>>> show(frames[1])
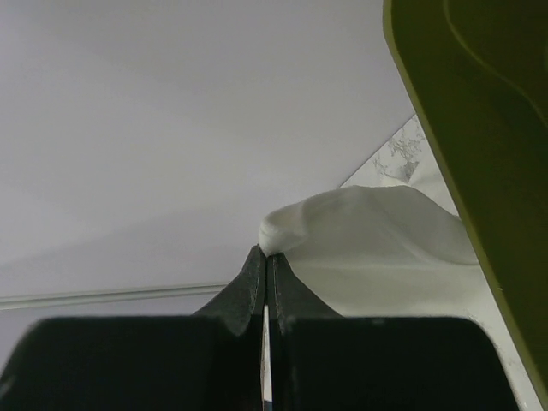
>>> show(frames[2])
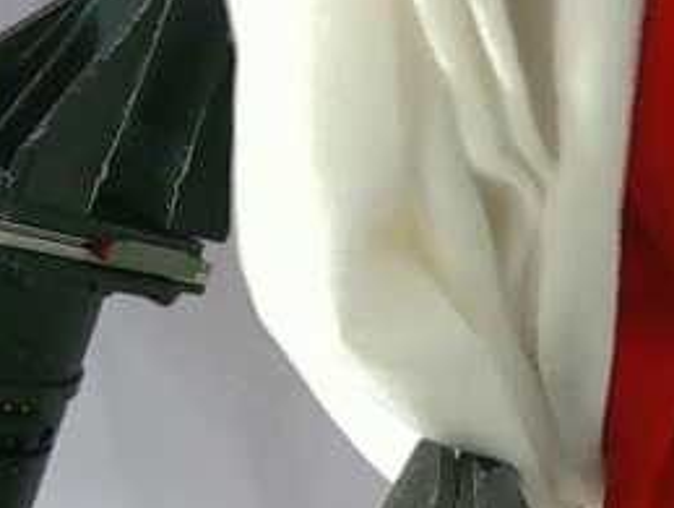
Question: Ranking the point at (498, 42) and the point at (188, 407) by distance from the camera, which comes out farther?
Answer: point at (188, 407)

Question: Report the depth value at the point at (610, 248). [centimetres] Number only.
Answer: 11.4

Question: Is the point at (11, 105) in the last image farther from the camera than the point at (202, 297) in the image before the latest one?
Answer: Nope.

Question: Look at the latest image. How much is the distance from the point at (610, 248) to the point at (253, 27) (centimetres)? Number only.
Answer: 4.8

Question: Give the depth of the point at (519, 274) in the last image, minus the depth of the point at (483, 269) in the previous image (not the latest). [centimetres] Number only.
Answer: -2.5

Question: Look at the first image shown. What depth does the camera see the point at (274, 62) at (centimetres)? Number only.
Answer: 30.7

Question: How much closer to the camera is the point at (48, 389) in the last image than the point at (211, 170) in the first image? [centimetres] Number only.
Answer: 15.6

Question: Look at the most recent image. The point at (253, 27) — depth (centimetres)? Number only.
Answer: 12.0

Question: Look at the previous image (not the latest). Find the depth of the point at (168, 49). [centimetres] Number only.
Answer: 27.7

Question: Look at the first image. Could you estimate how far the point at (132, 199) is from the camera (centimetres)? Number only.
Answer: 49.8

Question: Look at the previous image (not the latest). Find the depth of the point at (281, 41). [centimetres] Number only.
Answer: 28.8

